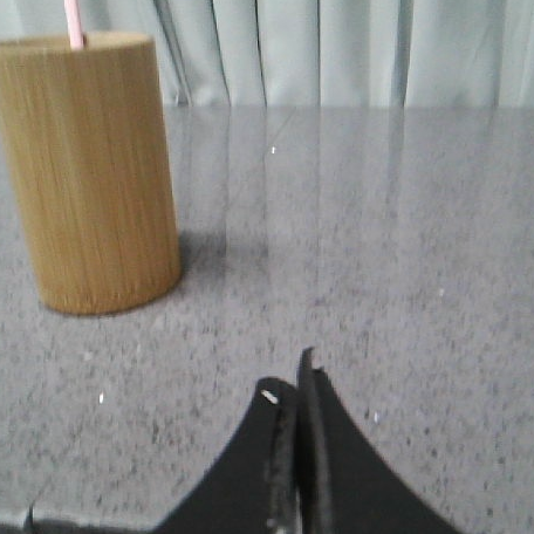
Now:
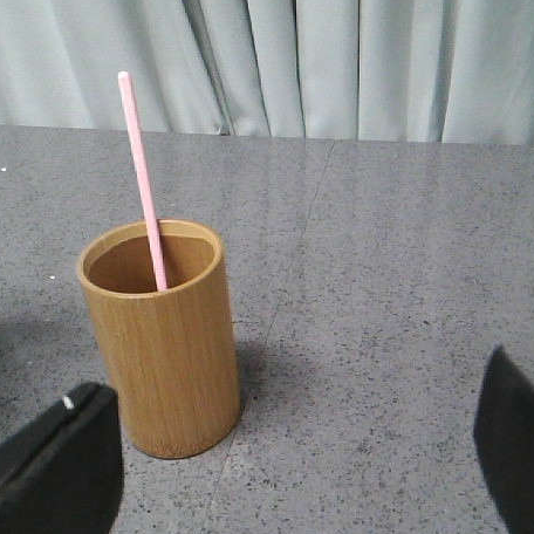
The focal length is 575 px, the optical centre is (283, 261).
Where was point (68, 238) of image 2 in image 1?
[0, 166]
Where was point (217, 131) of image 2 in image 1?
[175, 100]
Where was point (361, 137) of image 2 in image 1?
[323, 102]
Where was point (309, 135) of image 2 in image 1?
[270, 102]
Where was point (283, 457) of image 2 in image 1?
[228, 311]
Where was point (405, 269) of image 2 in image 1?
[370, 182]
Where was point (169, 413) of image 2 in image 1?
[87, 243]
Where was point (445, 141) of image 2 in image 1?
[408, 103]
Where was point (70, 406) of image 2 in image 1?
on the gripper
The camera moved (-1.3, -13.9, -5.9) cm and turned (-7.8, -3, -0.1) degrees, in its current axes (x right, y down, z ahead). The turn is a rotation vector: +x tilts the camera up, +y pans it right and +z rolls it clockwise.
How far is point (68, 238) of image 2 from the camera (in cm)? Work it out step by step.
In image 1: (0, 166)
Lens distortion: small
Corrected for the turn = (0, 166) rotated by (7.8, 3, 0.1) degrees = (28, 86)
Disparity in y = 86 − 238 = -152 px
Pixels from centre = 86 − 261 = -175 px
Depth = (focal length × move down − pixels from centre × move ahead) / disparity = (575 × (-13.9) − (-175) × (-5.9)) / (-152) = (-7992.5 − 1032.5) / (-152) = -9025 / (-152) = 59.4 cm
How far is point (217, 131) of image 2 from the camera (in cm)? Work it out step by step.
In image 1: (175, 100)
Lens distortion: small
Corrected for the turn = (175, 100) rotated by (7.8, 3, 0.1) degrees = (202, 13)
Disparity in y = 13 − 131 = -118 px
Pixels from centre = 13 − 261 = -248 px
Depth = (focal length × move down − pixels from centre × move ahead) / disparity = (575 × (-13.9) − (-248) × (-5.9)) / (-118) = (-7992.5 − 1463.2) / (-118) = -9455.7 / (-118) = 80.1 cm
